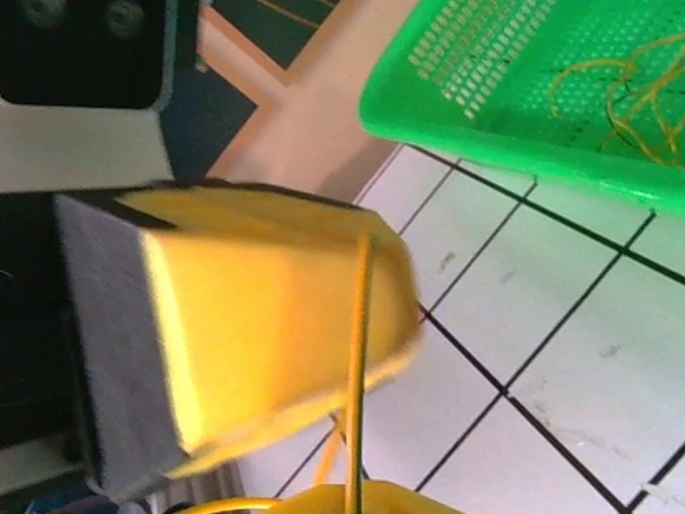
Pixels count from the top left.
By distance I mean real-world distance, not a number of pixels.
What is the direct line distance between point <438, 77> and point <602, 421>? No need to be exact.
30 cm
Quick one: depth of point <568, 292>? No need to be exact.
37 cm
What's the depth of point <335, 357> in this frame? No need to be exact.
10 cm
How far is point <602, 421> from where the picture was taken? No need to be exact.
31 cm
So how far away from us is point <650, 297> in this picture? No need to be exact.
32 cm
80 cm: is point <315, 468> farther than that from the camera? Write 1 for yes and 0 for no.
0
